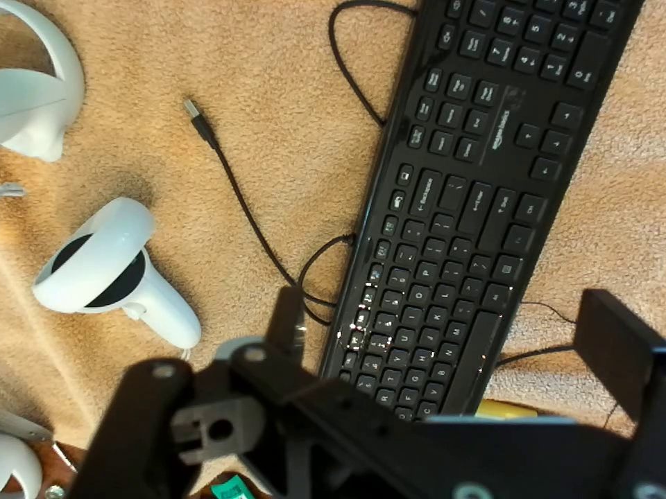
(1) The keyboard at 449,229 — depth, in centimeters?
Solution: 36.4 centimeters
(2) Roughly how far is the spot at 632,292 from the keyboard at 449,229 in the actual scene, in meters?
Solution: 0.170 meters
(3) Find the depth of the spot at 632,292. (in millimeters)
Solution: 406 millimeters
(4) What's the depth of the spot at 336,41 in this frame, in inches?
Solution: 13.4 inches
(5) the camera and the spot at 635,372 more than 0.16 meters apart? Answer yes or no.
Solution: no
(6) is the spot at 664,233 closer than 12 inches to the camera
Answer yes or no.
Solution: no
